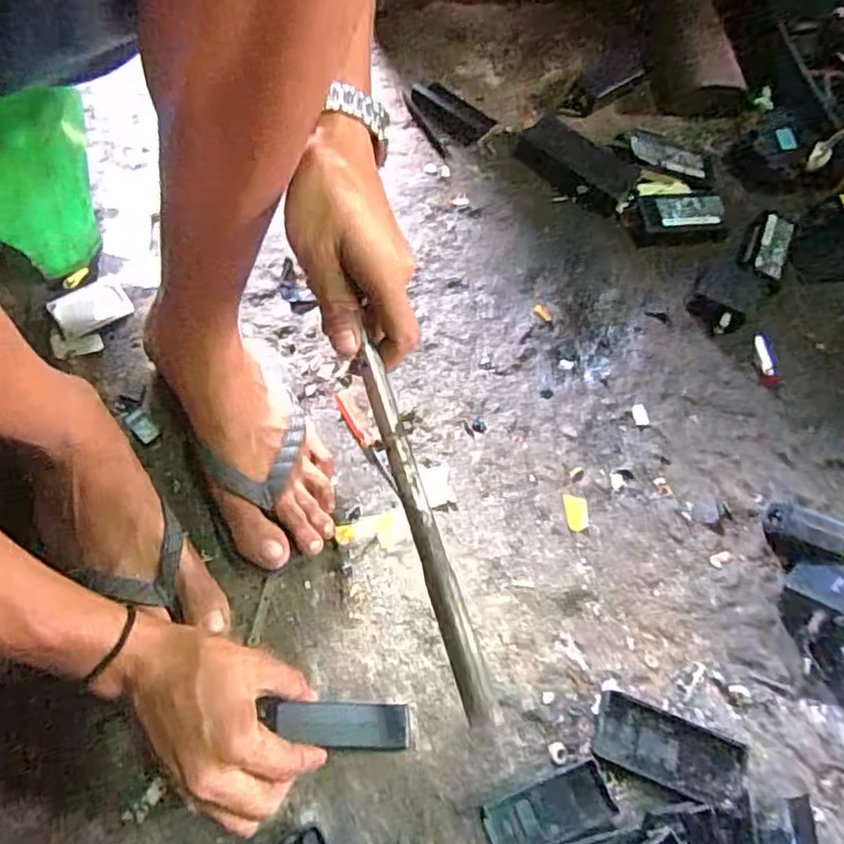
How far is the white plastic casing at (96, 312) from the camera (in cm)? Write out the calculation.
Opposite edges: (56, 326), (125, 291)
Physical size ~ 7.1 cm
Apparent size = sqrt((125 - 56)**2 + (326 - 291)**2) = 77 px
Focal length ~ 650 px
Depth = focal length * physical size / apparent size = 650 * 7.1 / 77 = 59.9 cm
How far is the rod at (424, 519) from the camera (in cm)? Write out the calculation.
Opposite edges: (363, 340), (490, 728)
Physical size ~ 22.4 cm
Apparent size = sqrt((490 - 363)**2 + (728 - 340)**2) = 408 px
Depth = focal length * physical size / apparent size = 650 * 22.4 / 408 = 35.7 cm
